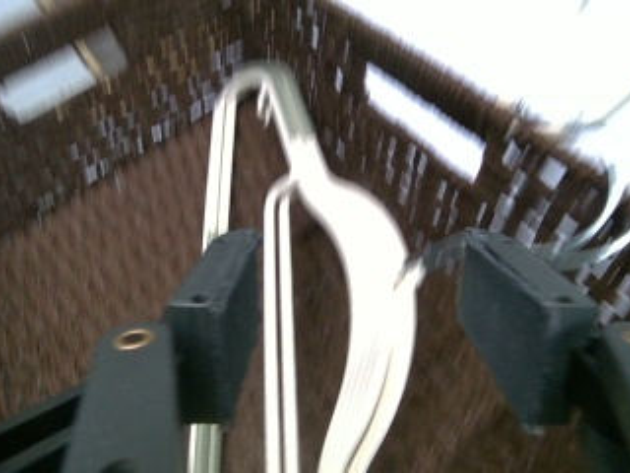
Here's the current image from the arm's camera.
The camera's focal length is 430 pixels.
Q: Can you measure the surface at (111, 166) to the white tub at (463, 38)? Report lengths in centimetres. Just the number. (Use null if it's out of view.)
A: null
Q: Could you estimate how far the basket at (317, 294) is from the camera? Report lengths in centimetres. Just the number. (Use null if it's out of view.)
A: 25.0
